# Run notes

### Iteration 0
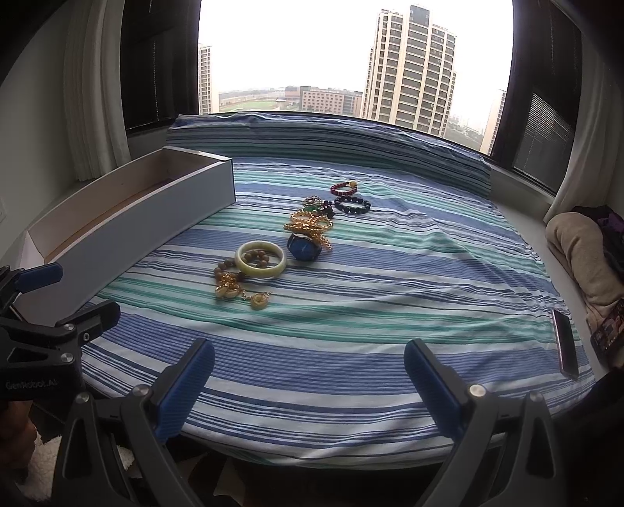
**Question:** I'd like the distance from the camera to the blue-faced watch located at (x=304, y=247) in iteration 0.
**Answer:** 35.4 centimetres from the camera.


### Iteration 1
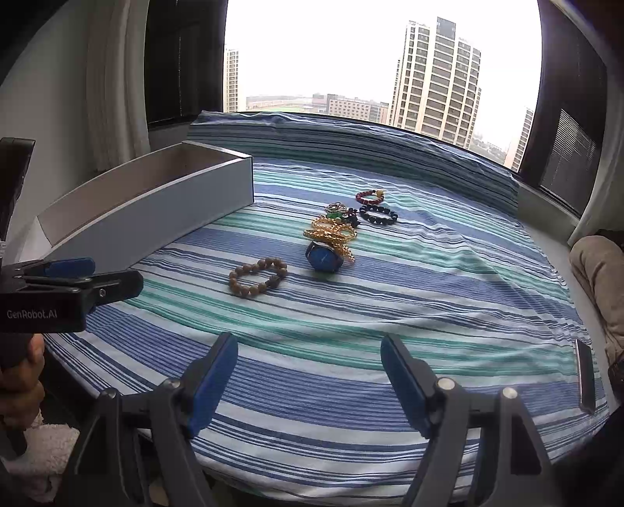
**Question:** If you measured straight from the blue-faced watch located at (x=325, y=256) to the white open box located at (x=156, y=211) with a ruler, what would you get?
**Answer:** It comes to 26.4 centimetres.


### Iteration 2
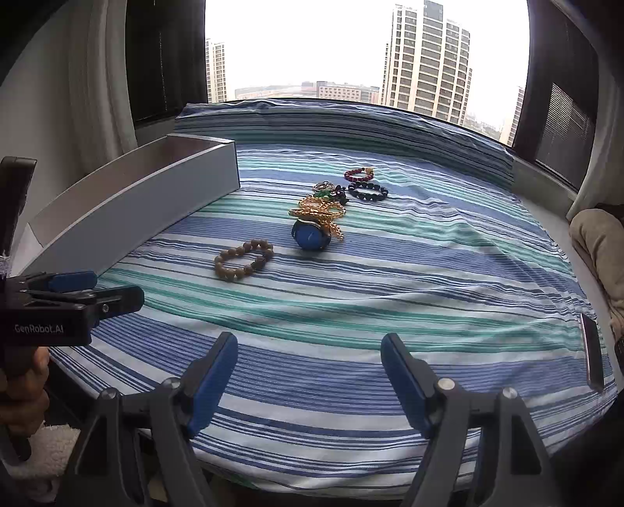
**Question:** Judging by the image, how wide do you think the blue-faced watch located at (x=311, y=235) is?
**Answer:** Best guess: 5.2 centimetres.

